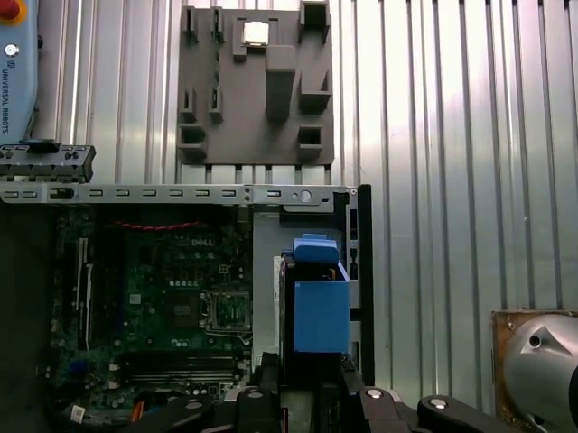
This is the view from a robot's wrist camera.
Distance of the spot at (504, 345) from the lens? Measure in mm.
Its depth is about 462 mm.
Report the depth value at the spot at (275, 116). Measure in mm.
That's 472 mm.
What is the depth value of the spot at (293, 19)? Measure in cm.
The spot at (293, 19) sits about 48.7 cm away.
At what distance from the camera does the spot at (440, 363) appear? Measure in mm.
About 467 mm from the camera.
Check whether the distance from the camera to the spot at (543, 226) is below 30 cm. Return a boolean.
false
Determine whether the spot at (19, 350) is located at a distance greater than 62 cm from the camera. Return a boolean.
false
